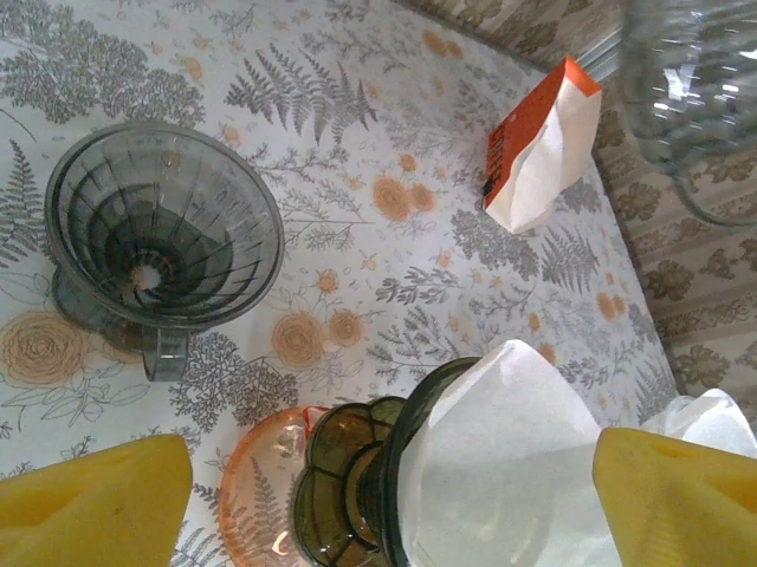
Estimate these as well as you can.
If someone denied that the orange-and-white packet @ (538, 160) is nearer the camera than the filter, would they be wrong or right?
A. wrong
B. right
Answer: B
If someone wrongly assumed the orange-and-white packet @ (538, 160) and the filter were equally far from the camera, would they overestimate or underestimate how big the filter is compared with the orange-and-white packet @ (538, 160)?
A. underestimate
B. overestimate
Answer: B
